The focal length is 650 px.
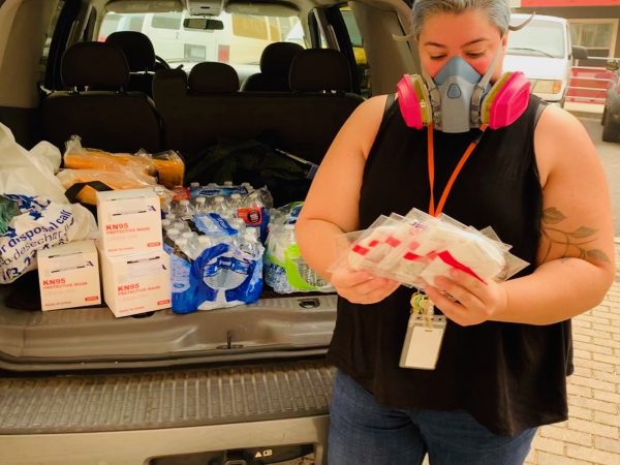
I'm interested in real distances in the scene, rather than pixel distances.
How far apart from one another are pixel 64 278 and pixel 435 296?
1537 millimetres

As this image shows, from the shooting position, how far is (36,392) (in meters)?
1.96

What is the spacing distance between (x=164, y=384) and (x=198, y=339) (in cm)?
25

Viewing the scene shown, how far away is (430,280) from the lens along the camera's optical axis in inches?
47.2

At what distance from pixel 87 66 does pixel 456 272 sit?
2658mm

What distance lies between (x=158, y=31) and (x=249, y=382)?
5783 mm

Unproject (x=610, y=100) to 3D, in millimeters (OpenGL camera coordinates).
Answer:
(4885, 2144, -10586)

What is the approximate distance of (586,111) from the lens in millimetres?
14190

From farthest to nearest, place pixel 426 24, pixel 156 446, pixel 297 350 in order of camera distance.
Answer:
pixel 297 350 > pixel 156 446 > pixel 426 24

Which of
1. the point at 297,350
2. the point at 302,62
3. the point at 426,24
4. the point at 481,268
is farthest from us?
the point at 302,62

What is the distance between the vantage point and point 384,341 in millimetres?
1455

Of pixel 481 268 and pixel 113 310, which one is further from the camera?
pixel 113 310

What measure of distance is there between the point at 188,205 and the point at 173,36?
464 cm

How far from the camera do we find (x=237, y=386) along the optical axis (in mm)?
2028

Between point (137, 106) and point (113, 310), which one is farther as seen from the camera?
point (137, 106)

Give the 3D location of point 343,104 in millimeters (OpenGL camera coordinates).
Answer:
(182, 693, -3521)

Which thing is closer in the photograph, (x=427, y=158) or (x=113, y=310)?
(x=427, y=158)

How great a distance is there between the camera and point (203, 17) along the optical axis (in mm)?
5153

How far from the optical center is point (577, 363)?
11.9 feet

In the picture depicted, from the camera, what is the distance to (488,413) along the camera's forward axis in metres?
1.38

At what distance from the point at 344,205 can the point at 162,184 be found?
1.96m

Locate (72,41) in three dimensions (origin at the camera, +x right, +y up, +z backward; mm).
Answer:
(-1674, 1346, -4561)

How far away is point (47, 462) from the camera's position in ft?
5.89
